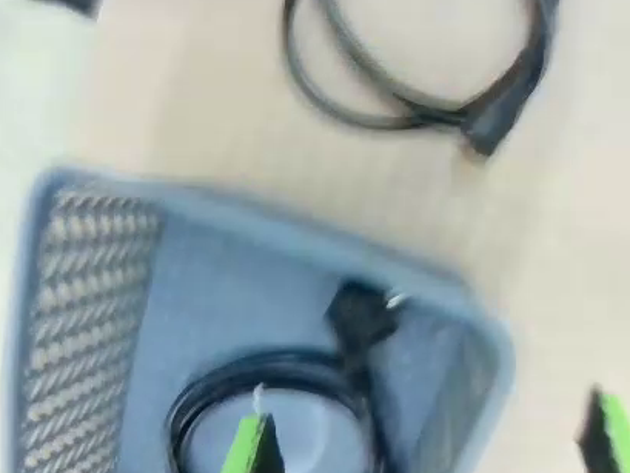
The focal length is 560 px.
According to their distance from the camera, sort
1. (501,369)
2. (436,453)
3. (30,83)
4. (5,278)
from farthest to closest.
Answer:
(5,278) → (30,83) → (436,453) → (501,369)

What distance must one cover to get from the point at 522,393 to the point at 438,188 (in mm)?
134

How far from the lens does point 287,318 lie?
34.2cm

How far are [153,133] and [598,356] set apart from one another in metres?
0.315

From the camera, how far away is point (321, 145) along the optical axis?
32.8cm

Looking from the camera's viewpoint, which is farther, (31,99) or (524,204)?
(31,99)

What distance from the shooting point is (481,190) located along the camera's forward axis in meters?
0.308

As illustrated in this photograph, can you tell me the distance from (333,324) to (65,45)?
4.631 feet

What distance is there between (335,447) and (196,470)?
107 millimetres

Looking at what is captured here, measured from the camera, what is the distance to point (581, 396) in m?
0.306

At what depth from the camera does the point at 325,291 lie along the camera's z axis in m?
0.334

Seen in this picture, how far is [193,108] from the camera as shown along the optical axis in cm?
34.5

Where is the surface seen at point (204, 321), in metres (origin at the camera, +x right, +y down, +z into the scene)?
(-0.072, 0.055, 0.356)

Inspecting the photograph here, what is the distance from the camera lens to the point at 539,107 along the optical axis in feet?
0.964

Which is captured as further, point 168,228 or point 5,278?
point 5,278

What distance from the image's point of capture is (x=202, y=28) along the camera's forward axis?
337 mm

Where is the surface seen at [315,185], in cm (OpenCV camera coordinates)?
(0.0, -3.0, 33.2)

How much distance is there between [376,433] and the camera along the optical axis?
1.071 feet

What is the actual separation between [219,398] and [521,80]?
26.5 centimetres

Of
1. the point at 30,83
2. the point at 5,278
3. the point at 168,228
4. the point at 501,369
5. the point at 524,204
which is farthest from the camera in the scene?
the point at 5,278

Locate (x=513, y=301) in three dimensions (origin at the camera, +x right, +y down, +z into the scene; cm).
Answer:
(11.6, 3.7, 31.1)

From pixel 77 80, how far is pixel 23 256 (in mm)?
1324

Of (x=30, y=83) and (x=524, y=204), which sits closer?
(x=524, y=204)
